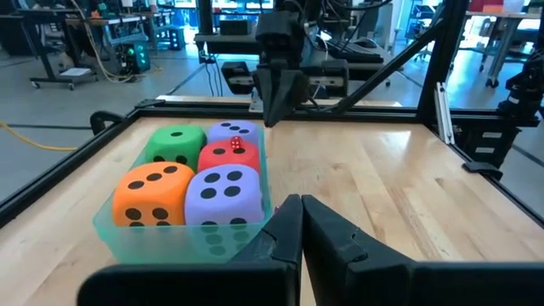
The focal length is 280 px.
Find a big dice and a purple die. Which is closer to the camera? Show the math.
Big dice: pixel (148, 205), depth ~ 29.1 cm
Purple die: pixel (229, 128), depth ~ 44.9 cm
Compare the depths: 29.1 < 44.9
Answer: big dice
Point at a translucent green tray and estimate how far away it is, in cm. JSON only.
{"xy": [148, 245], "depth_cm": 28.3}
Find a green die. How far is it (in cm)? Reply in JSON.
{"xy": [176, 143], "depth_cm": 40.0}
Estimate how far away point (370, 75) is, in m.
1.00
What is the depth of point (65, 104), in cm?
323.5
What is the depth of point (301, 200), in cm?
10.1
